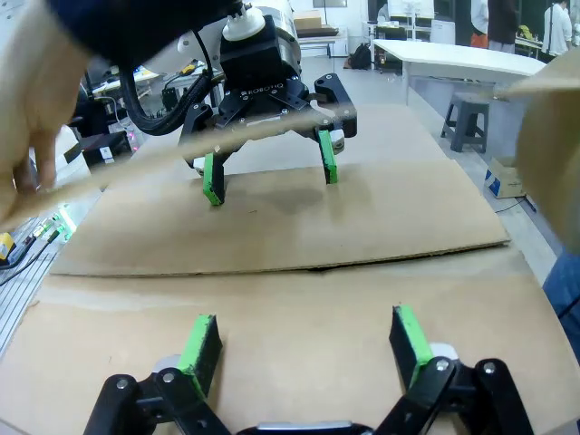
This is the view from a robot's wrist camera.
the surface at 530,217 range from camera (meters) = 1.57
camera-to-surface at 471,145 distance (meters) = 2.21
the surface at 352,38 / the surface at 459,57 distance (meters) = 4.07
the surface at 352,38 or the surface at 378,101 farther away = surface at 352,38
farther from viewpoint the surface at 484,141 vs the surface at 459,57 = surface at 484,141
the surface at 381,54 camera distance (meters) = 4.20
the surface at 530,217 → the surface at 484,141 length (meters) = 0.81
